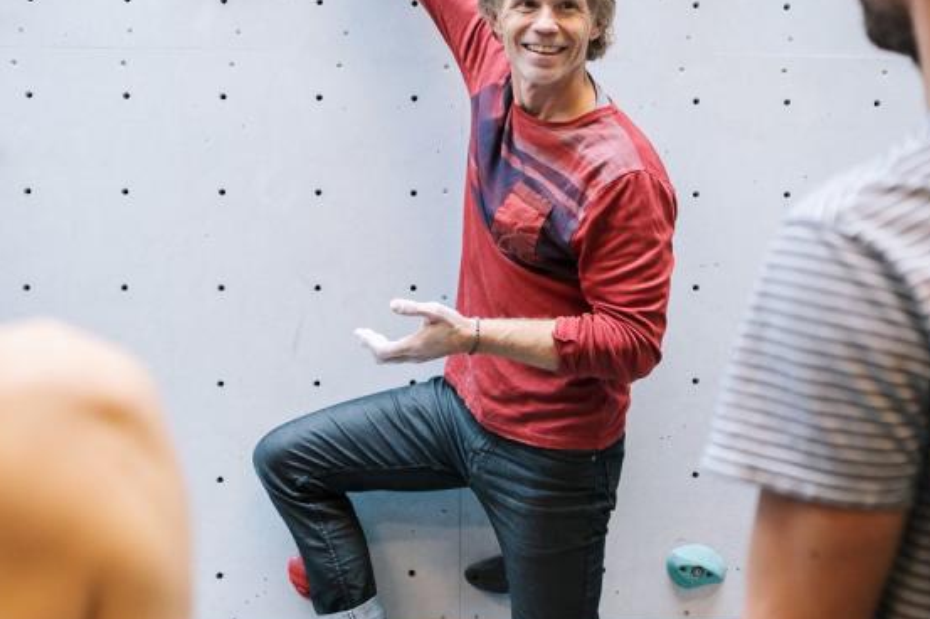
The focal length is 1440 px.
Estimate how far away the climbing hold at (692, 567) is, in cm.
241.6
